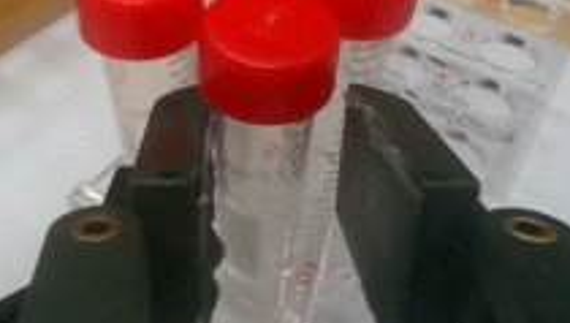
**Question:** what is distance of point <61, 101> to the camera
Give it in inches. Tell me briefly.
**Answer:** Approximately 9.5 inches.

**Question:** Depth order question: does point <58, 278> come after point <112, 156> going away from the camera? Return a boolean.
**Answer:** False

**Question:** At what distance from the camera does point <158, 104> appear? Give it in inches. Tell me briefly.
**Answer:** 3.4 inches or so.

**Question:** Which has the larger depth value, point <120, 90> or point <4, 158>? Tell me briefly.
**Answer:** The farther one is point <4, 158>.

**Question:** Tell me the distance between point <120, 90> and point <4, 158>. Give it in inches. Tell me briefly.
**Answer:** Estimated: 6.2 inches.

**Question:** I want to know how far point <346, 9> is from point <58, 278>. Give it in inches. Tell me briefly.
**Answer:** About 2.4 inches apart.

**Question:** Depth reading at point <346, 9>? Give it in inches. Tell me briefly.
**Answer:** I'd say 3.7 inches.

